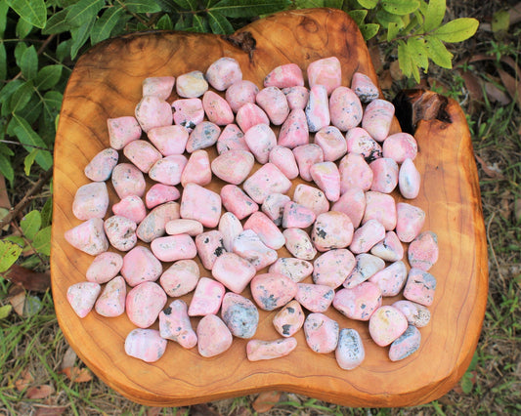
How wide is the wooden tray, so I know how far to open the claw?
Answer: 26.8 cm
How wide is the green leaf at x=456, y=29, so I know how far to open the claw?
Answer: 1.6 cm
how big is the pink tumbled stone at x=270, y=349 lengthwise
Answer: 3.2 cm
